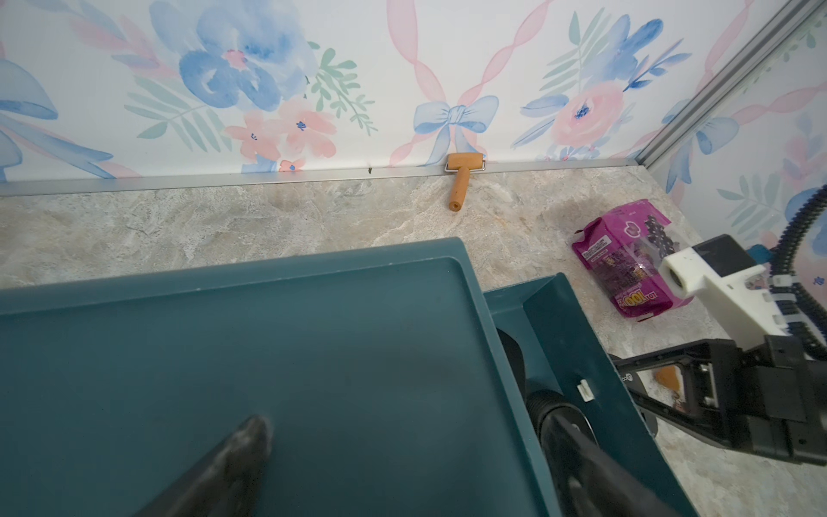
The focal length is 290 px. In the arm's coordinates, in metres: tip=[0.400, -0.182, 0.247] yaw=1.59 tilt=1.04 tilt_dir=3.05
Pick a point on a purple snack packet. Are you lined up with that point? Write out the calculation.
Purple snack packet: at (624, 243)
Spot straight below the gripper: (402, 429)
Offset right in the image ~ 0.341 m
Offset up in the image ~ 0.228 m
Image right, in the arm's axes = (cos(yaw), sin(yaw)) = (cos(1.59), sin(1.59)) = (-0.019, 1.000)
Image up, in the arm's axes = (-sin(yaw), cos(yaw)) = (-1.000, -0.019)
Move = offset right * image right + offset up * image up = 0.341 * (-0.019, 1.000) + 0.228 * (-1.000, -0.019) = (-0.234, 0.337) m
Goal = tip + move = (0.400, -0.182) + (-0.234, 0.337) = (0.166, 0.155) m
Distance to move = sqrt((-0.234)**2 + 0.337**2) = 0.410 m
Lined up (within 0.02 m)? 0.410 >= 0.02, so no
